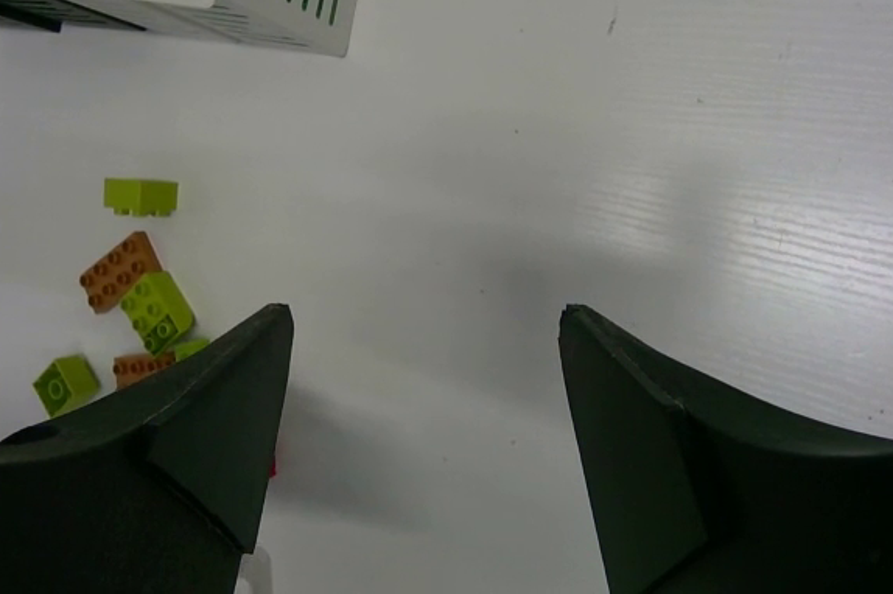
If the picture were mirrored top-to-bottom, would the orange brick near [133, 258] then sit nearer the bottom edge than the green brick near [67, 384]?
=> Yes.
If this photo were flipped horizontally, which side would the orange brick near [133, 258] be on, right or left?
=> Right.
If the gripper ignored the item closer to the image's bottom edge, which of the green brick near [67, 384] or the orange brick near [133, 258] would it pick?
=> The orange brick.
